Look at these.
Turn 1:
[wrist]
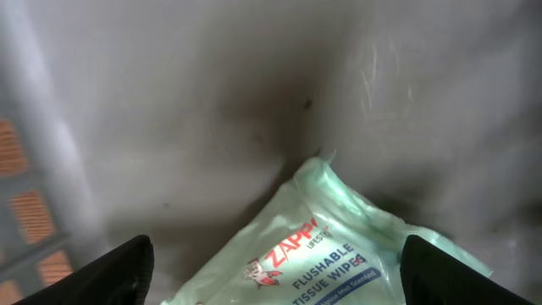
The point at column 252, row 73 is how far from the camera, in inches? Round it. ~5 in
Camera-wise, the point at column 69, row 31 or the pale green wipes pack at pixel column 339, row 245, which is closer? the pale green wipes pack at pixel column 339, row 245
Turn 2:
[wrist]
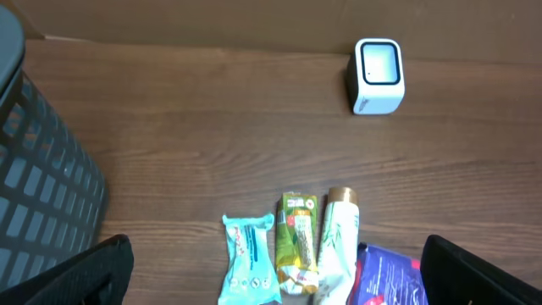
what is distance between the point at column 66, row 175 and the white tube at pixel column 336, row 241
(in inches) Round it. ~13 in
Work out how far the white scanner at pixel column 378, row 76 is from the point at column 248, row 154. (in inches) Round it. ~11 in
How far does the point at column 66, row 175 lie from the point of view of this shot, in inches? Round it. ~12 in
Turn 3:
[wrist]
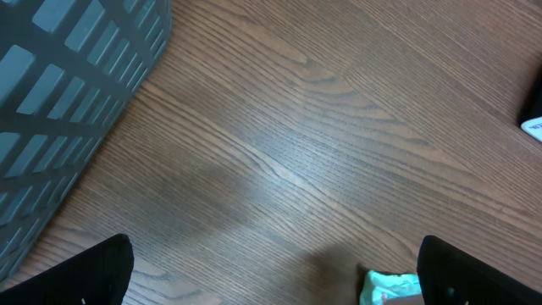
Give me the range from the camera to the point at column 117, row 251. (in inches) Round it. ~3 in
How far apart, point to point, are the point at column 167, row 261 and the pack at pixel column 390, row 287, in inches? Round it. ~10 in
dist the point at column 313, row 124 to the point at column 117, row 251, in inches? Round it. ~10 in
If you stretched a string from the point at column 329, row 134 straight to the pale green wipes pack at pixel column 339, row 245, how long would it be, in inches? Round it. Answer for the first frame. ~2 in
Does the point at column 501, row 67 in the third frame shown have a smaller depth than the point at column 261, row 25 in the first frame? no
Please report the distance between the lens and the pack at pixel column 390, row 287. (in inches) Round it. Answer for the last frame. ~13 in
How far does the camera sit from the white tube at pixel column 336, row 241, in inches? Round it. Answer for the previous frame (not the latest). ~15 in
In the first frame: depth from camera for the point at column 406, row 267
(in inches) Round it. ~3 in
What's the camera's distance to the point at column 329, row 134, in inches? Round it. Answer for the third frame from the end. ~5 in
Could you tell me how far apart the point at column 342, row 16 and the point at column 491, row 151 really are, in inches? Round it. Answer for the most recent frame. ~10 in
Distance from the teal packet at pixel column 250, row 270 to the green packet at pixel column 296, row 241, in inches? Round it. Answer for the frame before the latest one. ~3 in
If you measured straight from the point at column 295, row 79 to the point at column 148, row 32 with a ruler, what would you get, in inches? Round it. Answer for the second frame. ~13 in
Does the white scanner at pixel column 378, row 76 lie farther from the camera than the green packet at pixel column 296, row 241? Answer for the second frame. yes
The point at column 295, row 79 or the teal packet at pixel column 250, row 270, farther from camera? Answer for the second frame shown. the point at column 295, row 79
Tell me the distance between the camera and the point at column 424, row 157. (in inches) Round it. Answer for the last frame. ~13 in
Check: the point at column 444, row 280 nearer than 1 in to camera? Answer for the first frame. no
